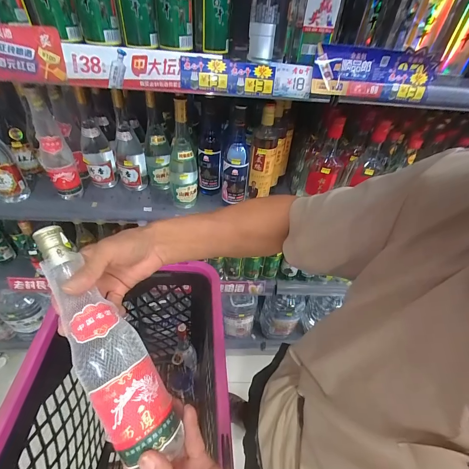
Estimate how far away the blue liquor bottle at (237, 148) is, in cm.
67.0
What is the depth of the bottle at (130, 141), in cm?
70.9
